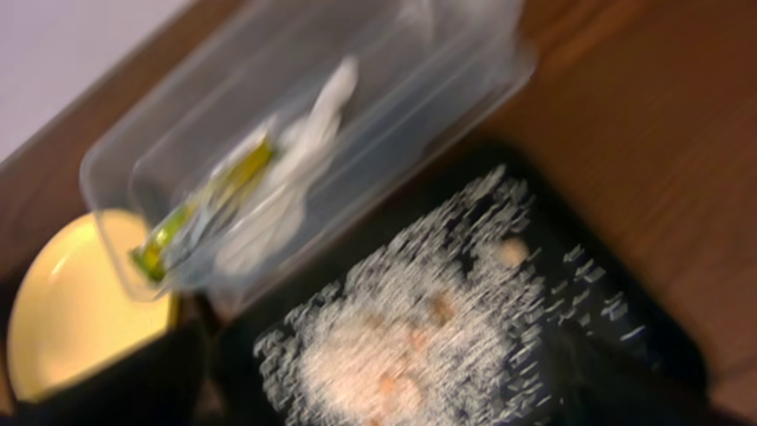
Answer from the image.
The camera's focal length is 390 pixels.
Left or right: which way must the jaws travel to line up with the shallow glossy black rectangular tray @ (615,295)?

right

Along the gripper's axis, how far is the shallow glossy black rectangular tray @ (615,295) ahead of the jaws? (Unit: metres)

0.132 metres

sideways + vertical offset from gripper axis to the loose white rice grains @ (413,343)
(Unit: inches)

right by 1.1 inches and down by 5.1 inches

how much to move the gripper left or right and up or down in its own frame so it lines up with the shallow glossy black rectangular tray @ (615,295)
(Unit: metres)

right by 0.156 metres and down by 0.081 metres

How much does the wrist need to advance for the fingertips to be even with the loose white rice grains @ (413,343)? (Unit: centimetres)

14.0 centimetres

